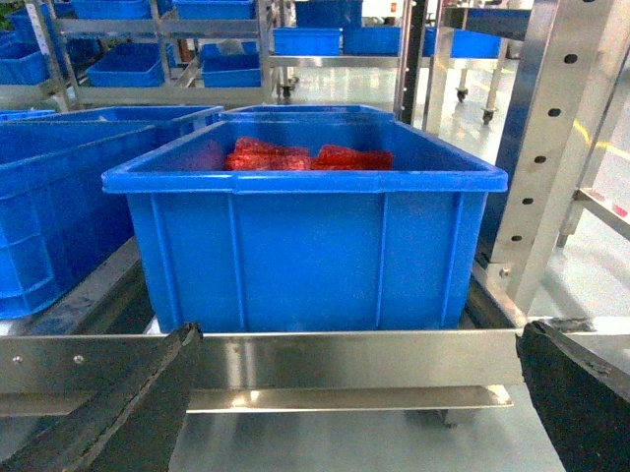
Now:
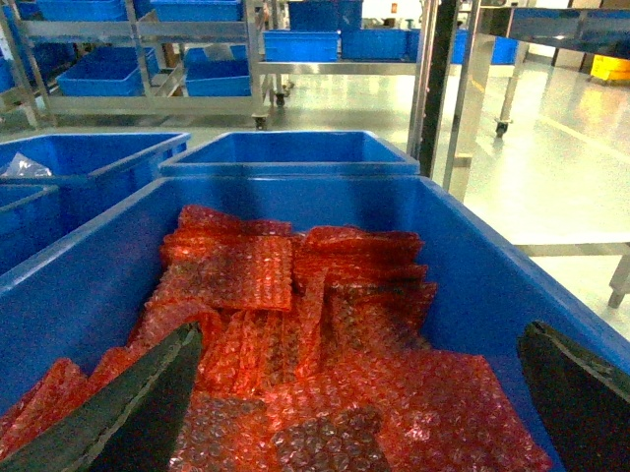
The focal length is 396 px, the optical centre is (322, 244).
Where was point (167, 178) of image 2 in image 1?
[226, 121]
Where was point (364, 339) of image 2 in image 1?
hidden
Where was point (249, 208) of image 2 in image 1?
[279, 143]
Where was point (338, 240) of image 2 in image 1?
[339, 153]
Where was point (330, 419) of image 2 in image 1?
hidden
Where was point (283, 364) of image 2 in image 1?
hidden
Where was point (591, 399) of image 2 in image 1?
on the gripper
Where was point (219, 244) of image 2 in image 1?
[263, 159]
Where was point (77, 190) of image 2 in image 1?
[164, 129]
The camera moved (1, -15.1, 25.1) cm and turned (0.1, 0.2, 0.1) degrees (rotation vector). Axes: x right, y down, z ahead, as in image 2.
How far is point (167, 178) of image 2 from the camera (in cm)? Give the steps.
Match in image 1: (226, 121)
Lens distortion: small
With the camera's turn undone = (226, 121) rotated by (-0.1, -0.2, -0.1) degrees = (224, 122)
Parallax in x = 224 - 167 = 57 px
Pixels from centre = 224 - 322 = -98 px
Depth = (focal length * move right - pixels from centre * move ahead) / parallax = (396 * 1 - (-98) * 25.1) / 57 = (396 - (-2459.8)) / 57 = 2855.8 / 57 = 50.1 cm
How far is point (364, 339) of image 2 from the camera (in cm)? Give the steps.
Match in image 1: hidden, so can't triangulate
Depth ~ 36.1 cm
